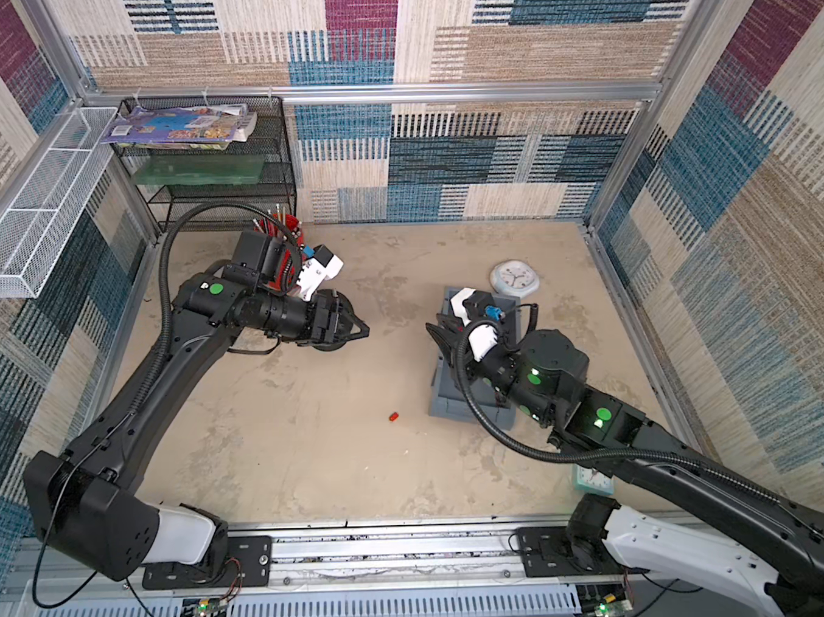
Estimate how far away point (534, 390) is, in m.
0.538
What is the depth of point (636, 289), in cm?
110.0
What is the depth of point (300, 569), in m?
0.745
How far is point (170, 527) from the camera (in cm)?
54.4
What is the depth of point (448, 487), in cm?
81.9
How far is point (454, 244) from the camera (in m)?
1.199
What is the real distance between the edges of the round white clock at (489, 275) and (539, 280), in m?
0.116
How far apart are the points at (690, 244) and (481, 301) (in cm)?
62.9
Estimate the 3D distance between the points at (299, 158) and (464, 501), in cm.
80.7
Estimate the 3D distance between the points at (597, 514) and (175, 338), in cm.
63.4
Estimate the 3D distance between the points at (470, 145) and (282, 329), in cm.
70.3
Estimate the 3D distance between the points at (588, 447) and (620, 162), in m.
0.819
